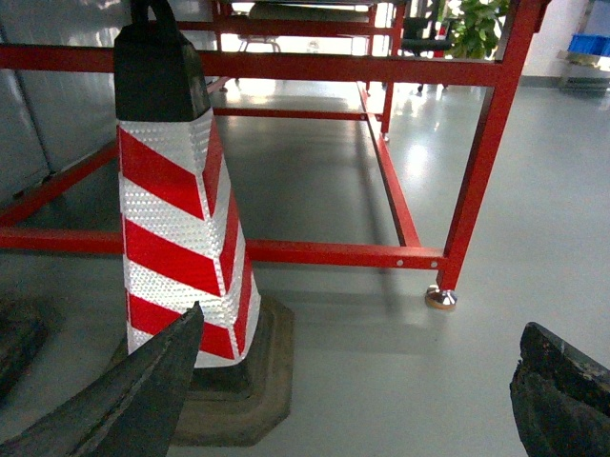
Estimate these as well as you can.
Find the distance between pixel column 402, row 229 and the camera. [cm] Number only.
97.4

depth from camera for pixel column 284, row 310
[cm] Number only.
87.0

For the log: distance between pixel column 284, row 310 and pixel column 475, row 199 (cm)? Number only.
47.7

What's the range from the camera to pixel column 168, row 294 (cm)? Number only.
58.5

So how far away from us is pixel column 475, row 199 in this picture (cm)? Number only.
78.7

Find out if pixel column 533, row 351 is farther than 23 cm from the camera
no

